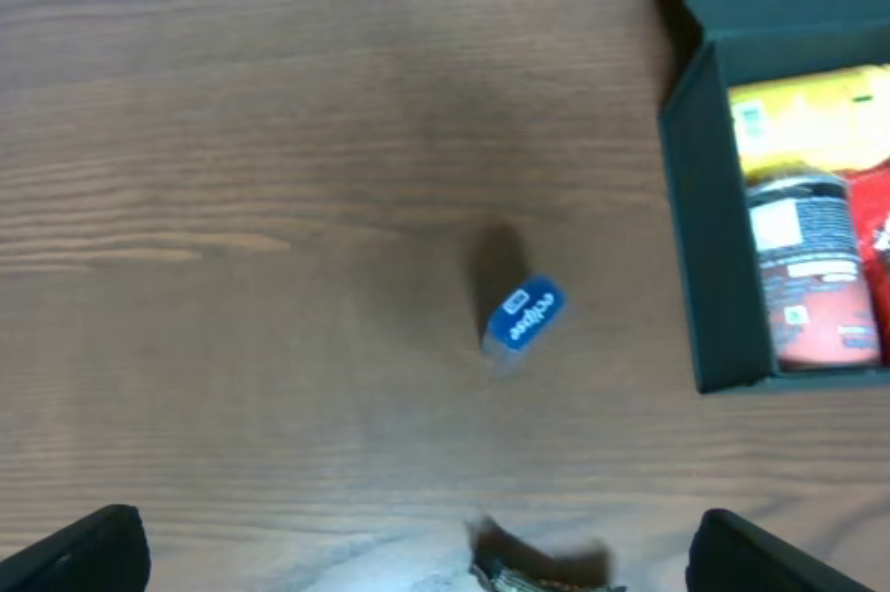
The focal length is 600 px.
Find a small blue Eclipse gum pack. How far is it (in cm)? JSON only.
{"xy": [523, 317], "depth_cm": 28.6}
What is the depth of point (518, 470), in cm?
34.8
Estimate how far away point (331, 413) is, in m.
0.362
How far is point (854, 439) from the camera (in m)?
0.338
